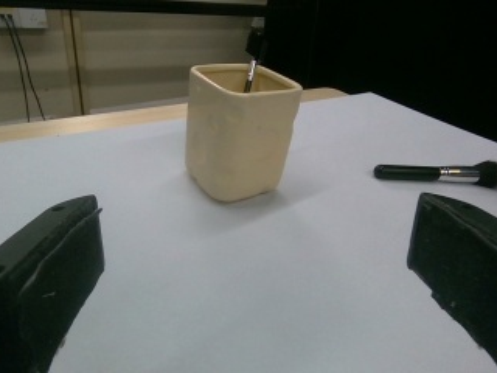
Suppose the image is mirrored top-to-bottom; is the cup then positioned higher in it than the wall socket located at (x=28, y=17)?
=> yes
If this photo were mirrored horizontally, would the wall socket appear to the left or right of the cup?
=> right
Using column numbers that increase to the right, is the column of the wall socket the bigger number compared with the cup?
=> no
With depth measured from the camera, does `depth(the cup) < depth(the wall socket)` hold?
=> yes
